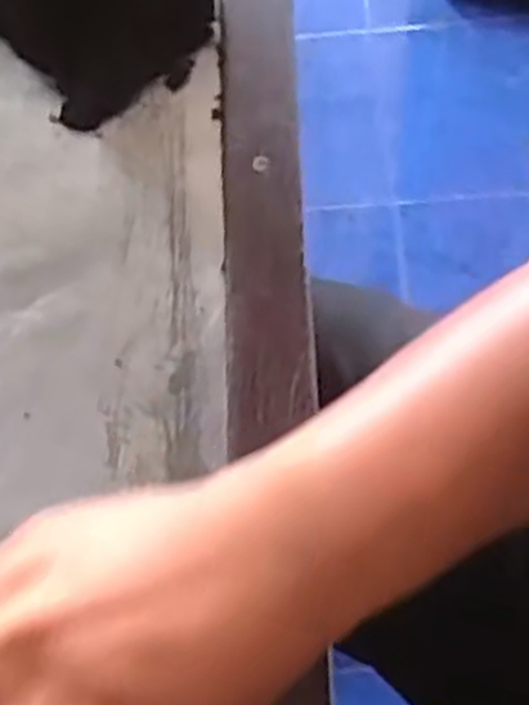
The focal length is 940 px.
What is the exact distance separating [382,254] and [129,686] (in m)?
1.078

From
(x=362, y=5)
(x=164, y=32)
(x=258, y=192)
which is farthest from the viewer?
(x=362, y=5)

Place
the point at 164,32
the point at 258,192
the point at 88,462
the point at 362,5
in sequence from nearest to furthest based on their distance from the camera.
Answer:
the point at 88,462 → the point at 258,192 → the point at 164,32 → the point at 362,5

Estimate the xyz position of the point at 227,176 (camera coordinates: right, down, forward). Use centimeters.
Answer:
(-1.8, -8.1, 43.7)

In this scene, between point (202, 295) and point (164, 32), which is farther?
point (164, 32)

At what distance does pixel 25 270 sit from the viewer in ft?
1.406

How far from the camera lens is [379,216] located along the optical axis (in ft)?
4.212

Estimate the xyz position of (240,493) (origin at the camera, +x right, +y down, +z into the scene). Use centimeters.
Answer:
(-0.8, 4.4, 29.4)

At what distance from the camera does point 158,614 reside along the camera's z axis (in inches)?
10.39

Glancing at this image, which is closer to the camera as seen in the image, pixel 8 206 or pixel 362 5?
pixel 8 206

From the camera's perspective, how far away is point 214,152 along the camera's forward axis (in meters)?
0.443

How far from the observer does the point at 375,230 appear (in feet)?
4.222

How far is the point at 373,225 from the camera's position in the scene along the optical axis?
1286 millimetres

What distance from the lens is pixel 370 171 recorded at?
50.86 inches

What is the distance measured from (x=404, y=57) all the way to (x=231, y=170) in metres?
1.022

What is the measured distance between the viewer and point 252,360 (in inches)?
15.79

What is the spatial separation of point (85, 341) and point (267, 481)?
14.9 cm

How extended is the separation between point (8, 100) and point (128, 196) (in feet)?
0.280

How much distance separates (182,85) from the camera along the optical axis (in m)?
0.467

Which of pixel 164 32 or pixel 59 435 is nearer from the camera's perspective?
pixel 59 435

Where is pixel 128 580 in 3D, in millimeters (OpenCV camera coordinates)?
(-39, 65, 265)

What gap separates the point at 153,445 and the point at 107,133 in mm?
161

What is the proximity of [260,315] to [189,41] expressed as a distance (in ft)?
0.524
